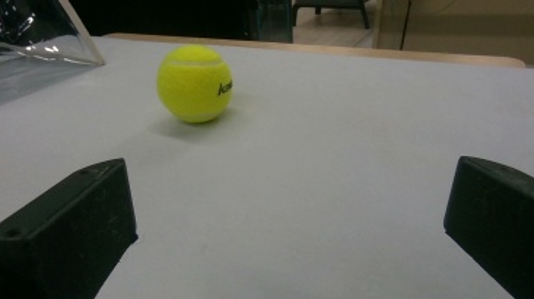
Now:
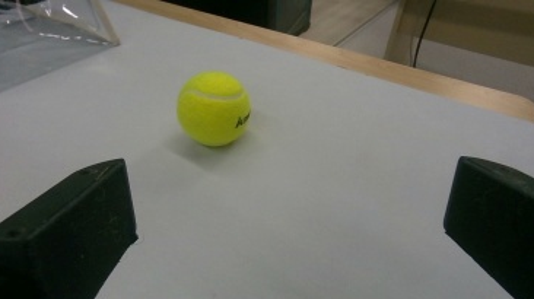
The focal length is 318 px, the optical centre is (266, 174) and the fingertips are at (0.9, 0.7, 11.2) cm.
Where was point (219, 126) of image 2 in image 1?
[200, 92]
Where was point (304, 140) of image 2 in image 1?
[292, 108]
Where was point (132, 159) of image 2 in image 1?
[118, 146]
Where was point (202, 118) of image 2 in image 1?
[181, 86]
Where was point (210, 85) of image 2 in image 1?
[187, 53]
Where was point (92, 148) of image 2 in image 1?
[81, 141]
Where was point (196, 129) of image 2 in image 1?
[177, 99]
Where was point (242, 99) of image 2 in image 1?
[222, 67]
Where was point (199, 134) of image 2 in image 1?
[181, 107]
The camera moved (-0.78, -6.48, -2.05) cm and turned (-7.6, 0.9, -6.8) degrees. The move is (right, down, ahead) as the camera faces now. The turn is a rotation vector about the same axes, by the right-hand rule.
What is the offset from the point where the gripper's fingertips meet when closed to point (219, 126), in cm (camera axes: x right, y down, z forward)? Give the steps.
In image 1: (200, 92)
Lens distortion: small
Without the rotation = (200, 92) rotated by (7.6, -0.9, 6.8) degrees = (205, 37)
Parallax in y = 37 - 126 = -89 px
Pixels from centre = 37 - 174 = -137 px
Depth = (focal length * move down - pixels from centre * move ahead) / parallax = (318 * (-6.48) - (-137) * (-2.05)) / (-89) = (-2060.64 - 280.85) / (-89) = -2341.49 / (-89) = 26.3 cm
Right of the camera = (x - centre x) * depth / focal length = (219 - 266) * 26.3 / 318 = -3.9 cm
Down from the camera = (y - centre y) * depth / focal length = (126 - 174) * 26.3 / 318 = -4.0 cm
From the fingertips = (right, down, depth) - fingertips = (-3.9, -4.0, 26.3) - (0.9, 0.7, 11.2) = (-4.8, -4.7, 15.1) cm
Would closing now pinch that exact spot? no
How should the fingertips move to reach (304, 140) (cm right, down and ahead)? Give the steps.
In image 1: (292, 108)
Lens distortion: small
Without the rotation = (292, 108) rotated by (7.6, -0.9, 6.8) degrees = (298, 66)
Parallax in y = 66 - 140 = -74 px
Pixels from centre = 66 - 174 = -108 px
Depth = (focal length * move down - pixels from centre * move ahead) / parallax = (318 * (-6.48) - (-108) * (-2.05)) / (-74) = (-2060.64 - 221.4) / (-74) = -2282.04 / (-74) = 30.8 cm
Right of the camera = (x - centre x) * depth / focal length = (304 - 266) * 30.8 / 318 = 3.7 cm
Down from the camera = (y - centre y) * depth / focal length = (140 - 174) * 30.8 / 318 = -3.3 cm
From the fingertips = (right, down, depth) - fingertips = (3.7, -3.3, 30.8) - (0.9, 0.7, 11.2) = (2.8, -4.0, 19.6) cm
Would closing now pinch that exact spot? no
